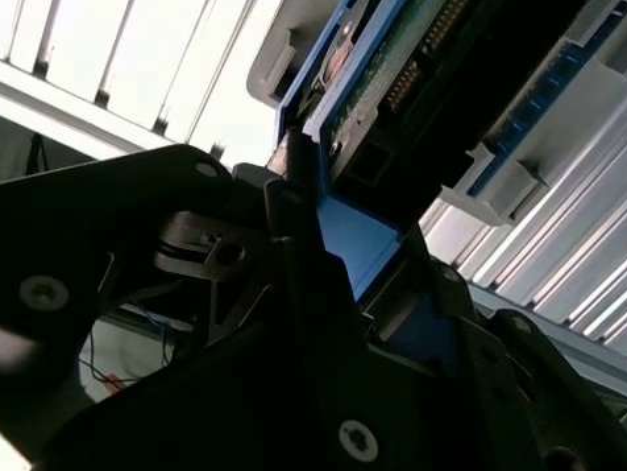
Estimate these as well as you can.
the camera and the spot at pixel x=451, y=363 less than 0.06 m apart? Reply YES or NO. NO
For this image, determine the depth of the spot at pixel x=199, y=222. Roughly is fine. 0.10 m
How far does the camera sit from the spot at pixel x=599, y=91? Roughly is fine. 0.33 m
Can you tell how far the spot at pixel x=4, y=366 is from the camera? Roughly is fine. 0.06 m
How far does the spot at pixel x=49, y=203 sit from the spot at pixel x=4, y=366? Roughly is fine. 0.03 m
